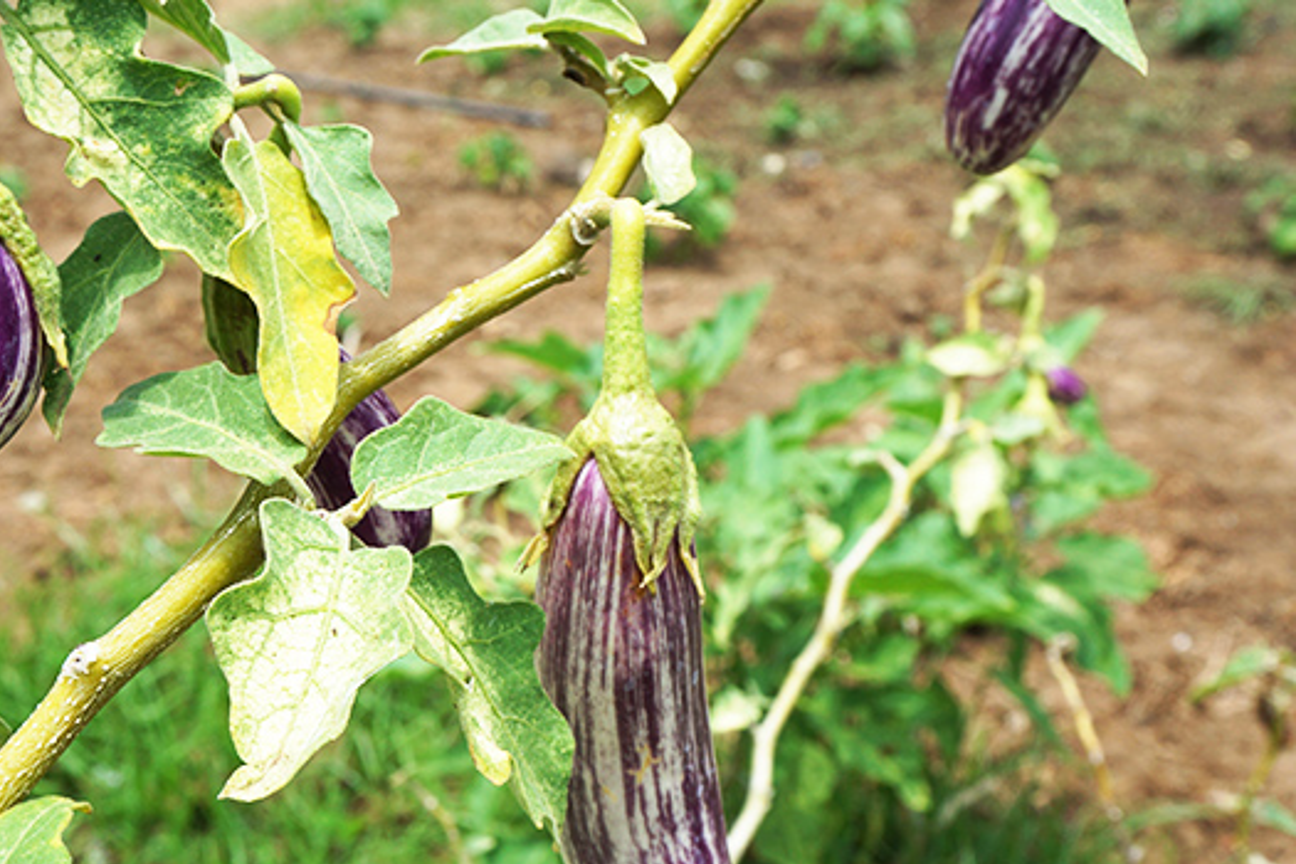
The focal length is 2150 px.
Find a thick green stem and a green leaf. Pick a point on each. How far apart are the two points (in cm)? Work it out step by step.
Thick green stem: pixel (625, 304), depth ≈ 49.2 cm
Green leaf: pixel (290, 285), depth ≈ 47.9 cm
Gap in the image plane ≈ 7.5 cm
Depth gap = 49.2 - 47.9 = 1.3 cm
Total distance = √(gap in the image plane² + depth gap²) = √(7.5² + 1.3²) = 7.6 cm
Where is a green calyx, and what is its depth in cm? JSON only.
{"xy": [635, 425], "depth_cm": 50.6}
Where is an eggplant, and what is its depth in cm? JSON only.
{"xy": [635, 751], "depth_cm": 52.3}
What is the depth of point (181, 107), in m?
0.470
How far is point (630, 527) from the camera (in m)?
0.513
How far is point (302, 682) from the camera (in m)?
0.429
